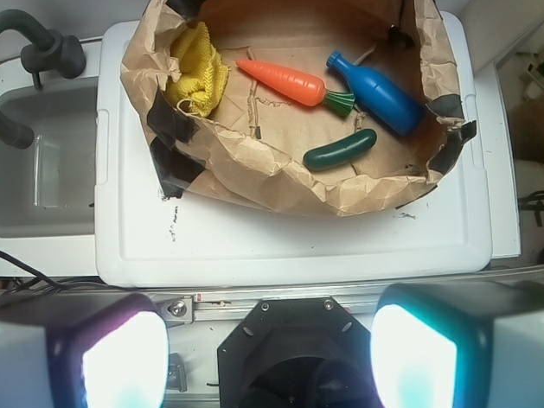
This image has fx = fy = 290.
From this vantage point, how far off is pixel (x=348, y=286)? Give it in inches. I'd say 11.6 inches.
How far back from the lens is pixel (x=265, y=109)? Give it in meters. 0.296 meters or so.
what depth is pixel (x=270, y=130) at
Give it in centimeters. 29.2 centimeters.
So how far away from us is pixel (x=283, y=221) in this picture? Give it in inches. Estimated at 11.7 inches.
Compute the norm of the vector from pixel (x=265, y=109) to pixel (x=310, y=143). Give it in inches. Roughly 2.3 inches in a straight line.
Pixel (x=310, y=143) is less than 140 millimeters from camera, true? no
